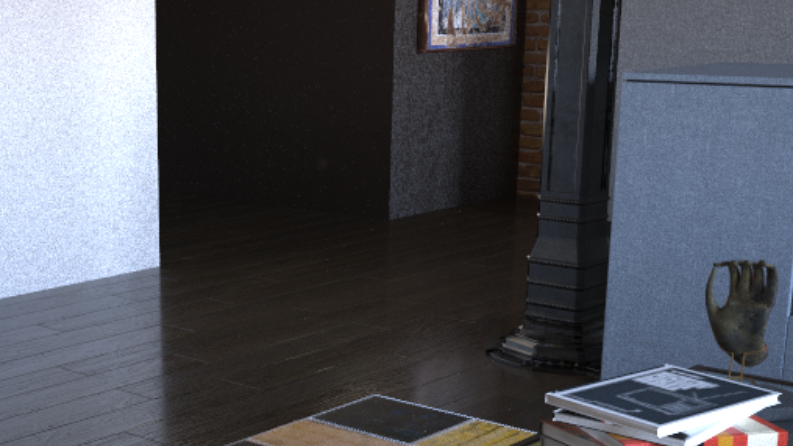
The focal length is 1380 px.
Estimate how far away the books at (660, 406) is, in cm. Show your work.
Endpoints: (546, 400), (776, 393)
Actual span ≈ 32.4 cm
Apparent span = √((776 - 546)² + (400 - 393)²) = 230 px
Distance = focal length · actual span / apparent span = 1380 · 32.4 / 230 = 194.4 cm
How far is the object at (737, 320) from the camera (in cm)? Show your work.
Endpoints: (742, 261), (742, 380)
Actual span ≈ 19.7 cm
Apparent span = 380 - 261 = 119 px
Distance = focal length · actual span / apparent span = 1380 · 19.7 / 119 = 228.5 cm
